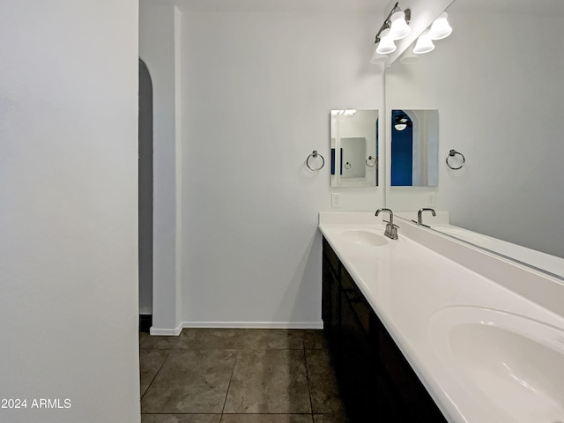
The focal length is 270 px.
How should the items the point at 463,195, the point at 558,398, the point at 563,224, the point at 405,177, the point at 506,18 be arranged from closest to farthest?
the point at 558,398 < the point at 563,224 < the point at 506,18 < the point at 463,195 < the point at 405,177

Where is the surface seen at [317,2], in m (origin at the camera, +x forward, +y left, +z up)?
(2.09, -0.28, 1.62)

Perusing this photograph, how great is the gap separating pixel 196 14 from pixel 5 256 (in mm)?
2370

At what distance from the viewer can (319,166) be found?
89.3 inches

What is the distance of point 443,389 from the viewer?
485mm

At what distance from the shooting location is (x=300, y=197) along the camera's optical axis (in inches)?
90.0

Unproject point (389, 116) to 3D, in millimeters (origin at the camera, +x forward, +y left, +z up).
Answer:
(2178, -869, 763)

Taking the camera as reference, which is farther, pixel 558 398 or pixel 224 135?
pixel 224 135

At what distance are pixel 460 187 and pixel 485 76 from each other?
1.65 feet

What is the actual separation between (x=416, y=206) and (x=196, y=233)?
1710 mm

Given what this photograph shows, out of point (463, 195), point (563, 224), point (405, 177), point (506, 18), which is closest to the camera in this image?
point (563, 224)

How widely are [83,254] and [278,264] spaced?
5.48 feet

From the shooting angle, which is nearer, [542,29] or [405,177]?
[542,29]

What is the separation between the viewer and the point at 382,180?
229cm

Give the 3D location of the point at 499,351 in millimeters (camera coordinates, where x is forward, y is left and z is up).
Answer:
(684, -549, -353)

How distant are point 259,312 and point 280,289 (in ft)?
0.89

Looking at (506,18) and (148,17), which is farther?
(148,17)

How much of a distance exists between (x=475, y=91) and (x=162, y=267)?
2.33 meters

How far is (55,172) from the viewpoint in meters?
0.67

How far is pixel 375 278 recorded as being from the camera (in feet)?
3.41

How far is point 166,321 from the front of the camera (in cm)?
224

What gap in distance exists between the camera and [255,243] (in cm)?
231

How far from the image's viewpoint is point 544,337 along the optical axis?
0.68m
